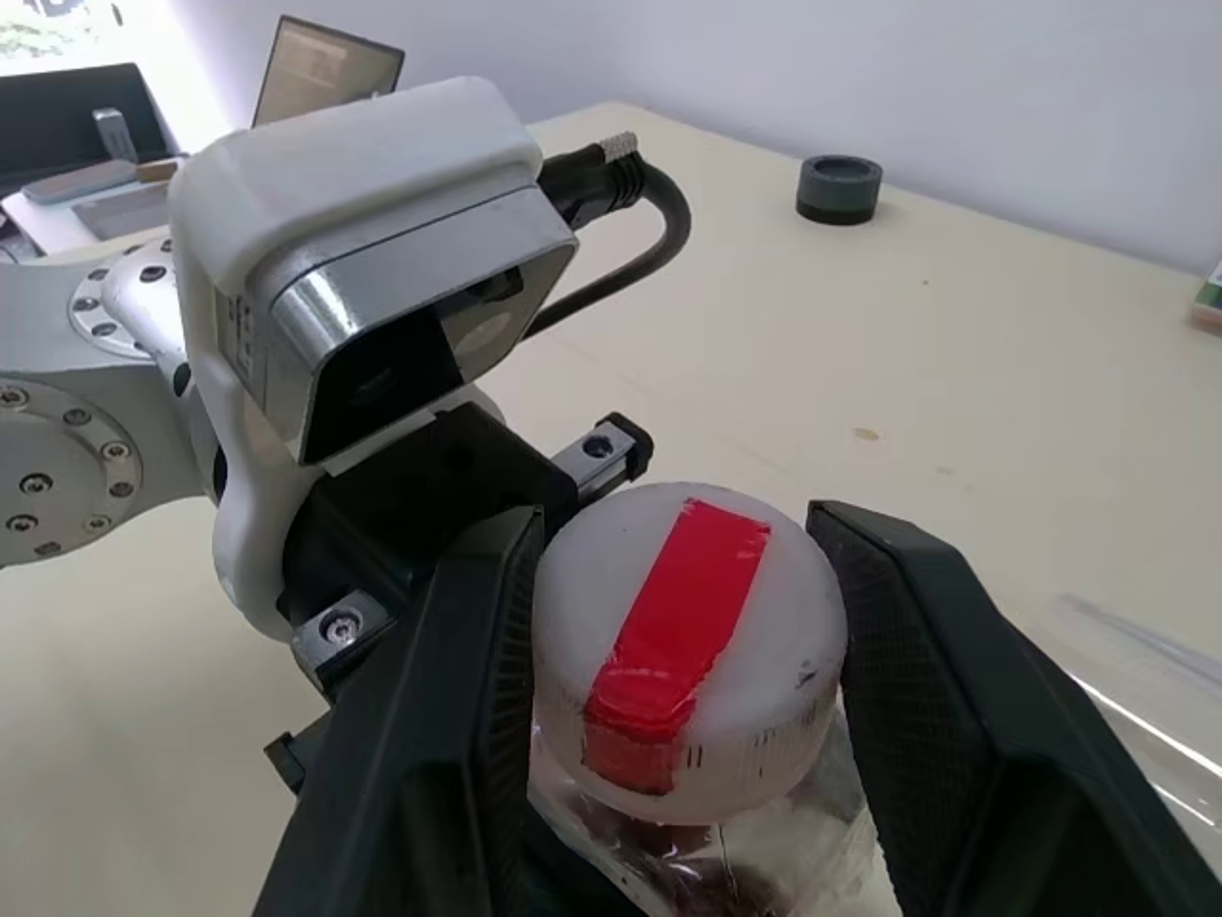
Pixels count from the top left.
- the white cap at 753,644 observed depth: 8.1 cm
- the red label strip at 676,631 overall length: 3.4 cm
- breadth of the red label strip at 676,631: 1.0 cm
